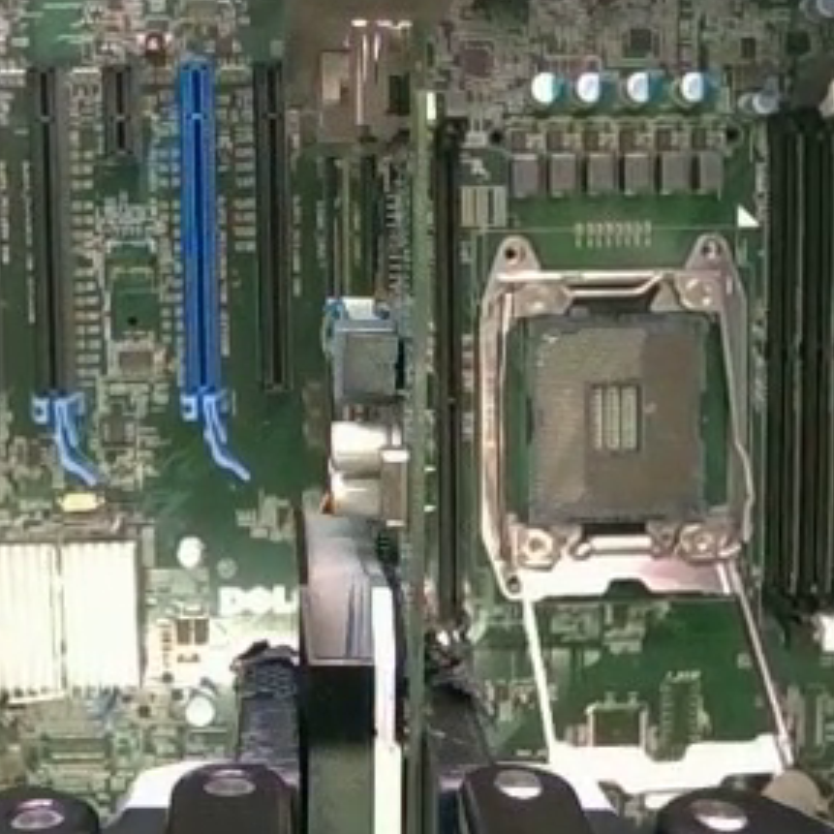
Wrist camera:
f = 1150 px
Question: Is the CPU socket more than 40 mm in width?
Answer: Yes

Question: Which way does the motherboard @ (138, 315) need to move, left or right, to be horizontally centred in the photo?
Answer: right

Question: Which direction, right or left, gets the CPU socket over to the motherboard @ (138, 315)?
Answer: left

